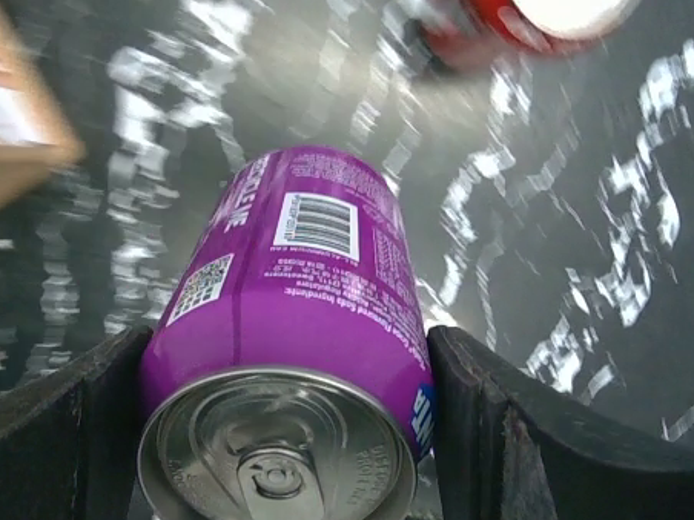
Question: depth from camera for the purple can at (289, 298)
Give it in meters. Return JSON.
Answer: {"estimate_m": 0.111}

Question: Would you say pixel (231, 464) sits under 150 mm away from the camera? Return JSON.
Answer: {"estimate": true}

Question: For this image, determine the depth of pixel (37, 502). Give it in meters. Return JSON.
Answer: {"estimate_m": 0.077}

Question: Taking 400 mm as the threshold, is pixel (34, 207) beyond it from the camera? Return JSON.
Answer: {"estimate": false}

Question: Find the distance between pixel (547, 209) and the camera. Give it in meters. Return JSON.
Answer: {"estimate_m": 0.355}

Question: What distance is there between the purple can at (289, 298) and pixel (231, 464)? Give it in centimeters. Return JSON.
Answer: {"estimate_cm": 3.4}

